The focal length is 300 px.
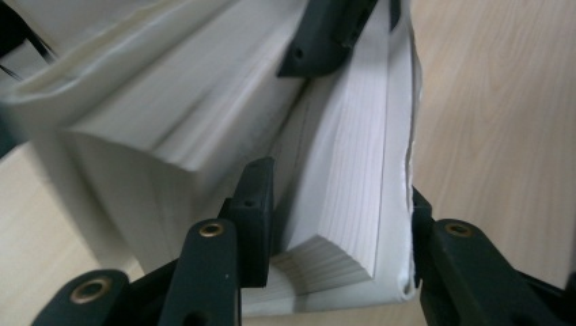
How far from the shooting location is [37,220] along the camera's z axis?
319mm

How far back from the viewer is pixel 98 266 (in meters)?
0.269

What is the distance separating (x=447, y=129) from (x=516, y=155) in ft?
0.186

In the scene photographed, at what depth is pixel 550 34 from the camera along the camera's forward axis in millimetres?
308

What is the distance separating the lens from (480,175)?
0.239m

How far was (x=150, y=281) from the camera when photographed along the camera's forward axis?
0.062 metres

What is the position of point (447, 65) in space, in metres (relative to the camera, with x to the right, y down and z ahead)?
(0.172, -0.105, 0.316)

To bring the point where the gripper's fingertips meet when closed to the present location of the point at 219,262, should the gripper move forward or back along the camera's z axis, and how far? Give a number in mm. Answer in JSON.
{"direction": "back", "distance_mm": 57}

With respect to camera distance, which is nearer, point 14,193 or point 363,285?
point 363,285

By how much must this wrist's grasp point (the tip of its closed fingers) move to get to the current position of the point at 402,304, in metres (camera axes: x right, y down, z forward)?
(0.069, 0.089, 0.086)

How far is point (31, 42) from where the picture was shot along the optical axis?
0.742 meters

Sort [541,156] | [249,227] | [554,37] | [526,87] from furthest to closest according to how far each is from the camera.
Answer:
1. [554,37]
2. [526,87]
3. [541,156]
4. [249,227]

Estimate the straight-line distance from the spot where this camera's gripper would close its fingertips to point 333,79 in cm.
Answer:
4.2

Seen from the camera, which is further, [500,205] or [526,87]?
[526,87]

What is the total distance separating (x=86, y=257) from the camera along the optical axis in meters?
0.279

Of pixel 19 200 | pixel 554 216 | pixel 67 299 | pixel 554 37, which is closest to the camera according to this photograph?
pixel 67 299

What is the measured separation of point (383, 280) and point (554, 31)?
1.270 ft

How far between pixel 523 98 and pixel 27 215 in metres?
0.527

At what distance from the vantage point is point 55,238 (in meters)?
0.300

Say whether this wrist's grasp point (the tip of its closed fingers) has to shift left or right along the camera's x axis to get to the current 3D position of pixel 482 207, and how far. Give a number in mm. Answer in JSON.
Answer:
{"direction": "right", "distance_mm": 140}

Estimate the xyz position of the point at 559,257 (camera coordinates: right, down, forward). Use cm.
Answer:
(18.1, 6.3, 19.5)

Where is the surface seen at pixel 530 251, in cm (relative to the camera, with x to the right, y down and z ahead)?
(16.6, 6.1, 20.1)

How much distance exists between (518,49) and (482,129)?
0.395 feet

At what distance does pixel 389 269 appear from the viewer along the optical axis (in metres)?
0.072

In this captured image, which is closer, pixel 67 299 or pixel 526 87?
pixel 67 299

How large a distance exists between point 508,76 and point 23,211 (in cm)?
53.9

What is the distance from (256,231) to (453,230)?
0.149 feet
